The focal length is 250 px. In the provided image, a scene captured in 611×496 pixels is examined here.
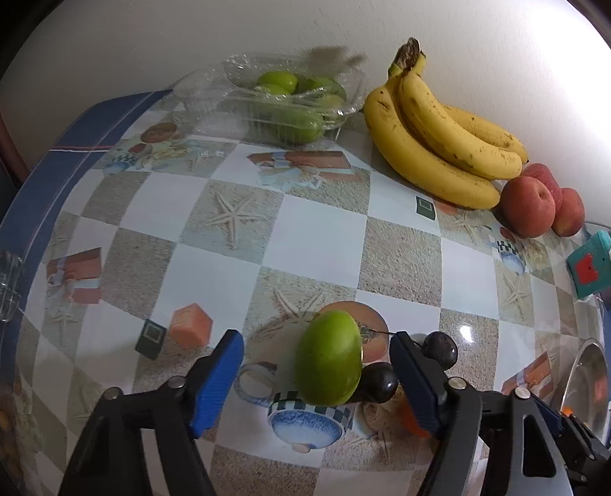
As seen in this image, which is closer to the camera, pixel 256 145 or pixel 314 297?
pixel 314 297

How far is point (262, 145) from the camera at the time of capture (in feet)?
0.74

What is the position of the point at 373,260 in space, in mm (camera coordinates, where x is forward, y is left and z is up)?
(172, -49, -9)

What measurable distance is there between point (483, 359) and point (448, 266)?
8.3 centimetres

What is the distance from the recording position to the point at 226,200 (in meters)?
0.18

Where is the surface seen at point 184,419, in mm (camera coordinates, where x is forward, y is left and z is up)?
(52, 36, -49)

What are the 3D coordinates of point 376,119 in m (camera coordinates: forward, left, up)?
(0.196, -0.064, 0.119)

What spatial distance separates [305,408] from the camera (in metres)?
0.12

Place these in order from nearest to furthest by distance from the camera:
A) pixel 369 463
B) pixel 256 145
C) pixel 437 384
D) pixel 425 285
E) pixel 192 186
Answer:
pixel 437 384
pixel 369 463
pixel 425 285
pixel 192 186
pixel 256 145

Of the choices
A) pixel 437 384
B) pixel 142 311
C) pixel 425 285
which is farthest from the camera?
pixel 425 285

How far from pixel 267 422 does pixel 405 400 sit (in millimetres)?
90

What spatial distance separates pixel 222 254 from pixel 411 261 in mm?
138

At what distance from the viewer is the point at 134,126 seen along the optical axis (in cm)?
24.3

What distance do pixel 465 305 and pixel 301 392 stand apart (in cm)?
14.2

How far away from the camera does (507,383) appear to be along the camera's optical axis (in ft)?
0.43

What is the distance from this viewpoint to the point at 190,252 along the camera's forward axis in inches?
6.41

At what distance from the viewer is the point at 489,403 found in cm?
5.4

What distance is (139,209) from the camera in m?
0.17

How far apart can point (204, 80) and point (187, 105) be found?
64mm

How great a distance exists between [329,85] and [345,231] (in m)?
0.18

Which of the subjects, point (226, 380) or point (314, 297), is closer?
point (226, 380)

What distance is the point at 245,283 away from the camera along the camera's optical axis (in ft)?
0.52

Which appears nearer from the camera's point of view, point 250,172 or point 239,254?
point 239,254
